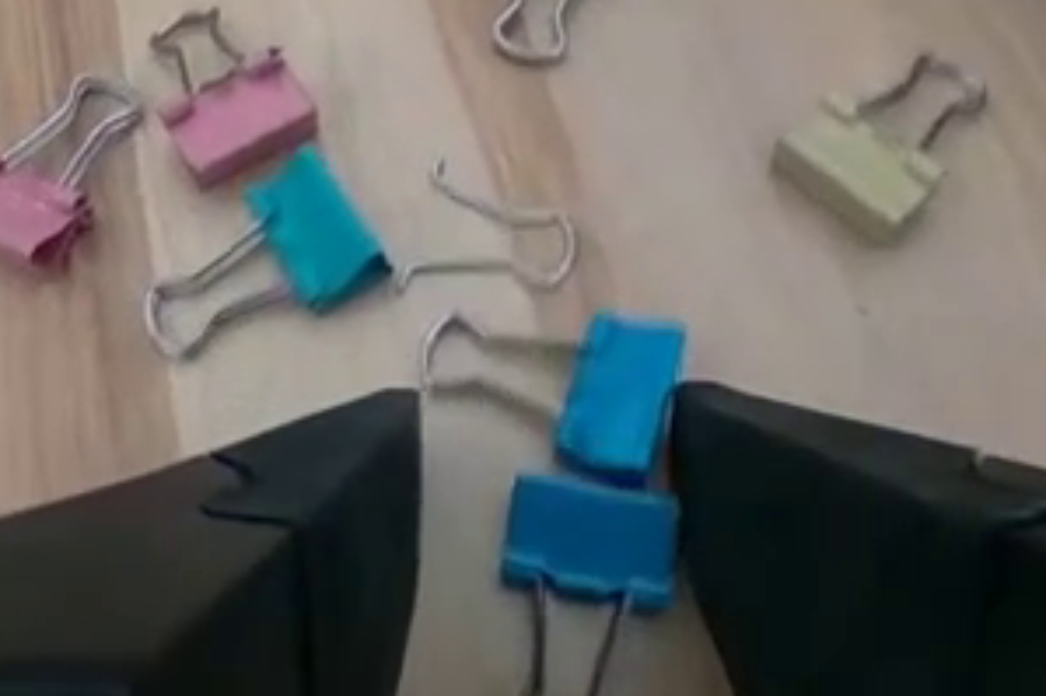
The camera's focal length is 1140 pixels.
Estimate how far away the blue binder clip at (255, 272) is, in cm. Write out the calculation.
Actual size ≈ 2.5 cm
Edges: (154, 342), (353, 206)
Apparent size = √((353 − 154)² + (342 − 206)²) = 241 px
Depth = focal length × actual size ÷ apparent size = 1140 × 2.5 ÷ 241 = 11.8 cm
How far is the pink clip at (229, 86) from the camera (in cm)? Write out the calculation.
Actual size ≈ 1.4 cm
Edges: (162, 120), (281, 61)
Apparent size = √((281 − 162)² + (120 − 61)²) = 133 px
Depth = focal length × actual size ÷ apparent size = 1140 × 1.4 ÷ 133 = 12.0 cm
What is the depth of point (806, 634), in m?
0.08
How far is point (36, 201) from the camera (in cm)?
11.7
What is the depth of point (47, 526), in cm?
6.0
